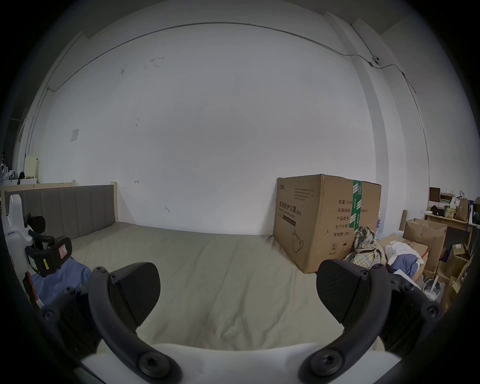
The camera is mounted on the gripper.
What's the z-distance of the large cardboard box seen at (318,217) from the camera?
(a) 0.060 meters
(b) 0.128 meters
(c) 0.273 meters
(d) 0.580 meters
(d)
